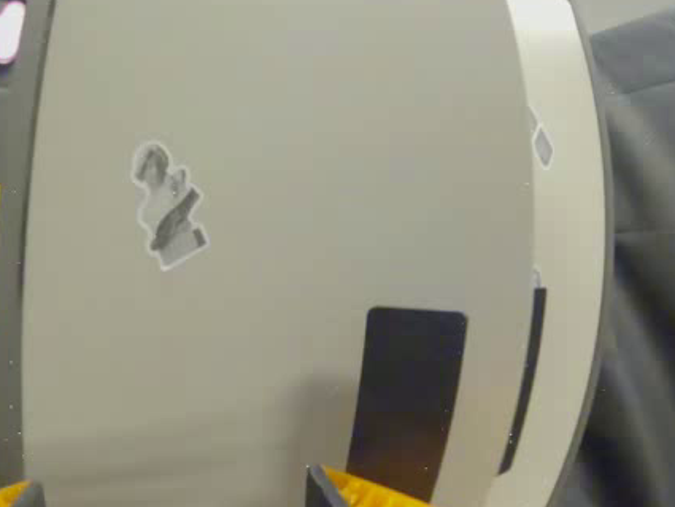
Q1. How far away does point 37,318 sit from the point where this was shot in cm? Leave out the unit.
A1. 24

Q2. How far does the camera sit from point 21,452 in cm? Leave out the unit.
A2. 24

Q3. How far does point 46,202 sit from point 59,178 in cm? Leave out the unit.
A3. 2

